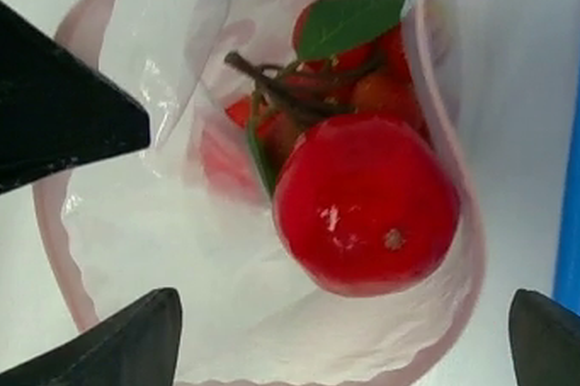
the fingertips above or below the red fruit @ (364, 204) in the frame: Below.
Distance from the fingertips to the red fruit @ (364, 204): 10.0 cm.
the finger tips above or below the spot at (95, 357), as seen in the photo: Above.
